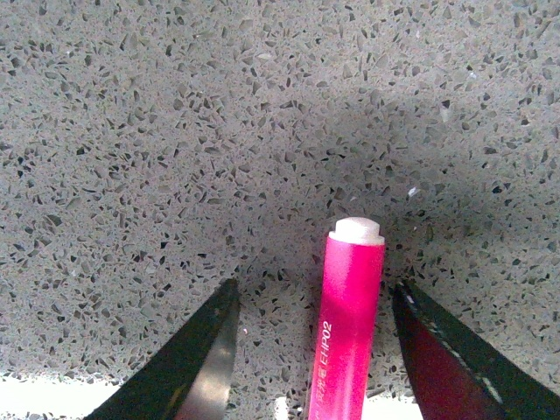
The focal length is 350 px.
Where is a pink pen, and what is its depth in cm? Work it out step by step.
Location: (354, 251)
Endpoints: (320, 316), (373, 323)
Size in the image = sqrt((373 - 320)^2 + (323 - 316)^2) = 53 px
Physical size ≈ 1.4 cm
Distance from the camera = focal length * physical size / size in the image = 350 * 1.4 / 53 = 9.2 cm
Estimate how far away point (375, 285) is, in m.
0.089
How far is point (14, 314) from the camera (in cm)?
10.5
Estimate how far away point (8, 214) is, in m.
0.103
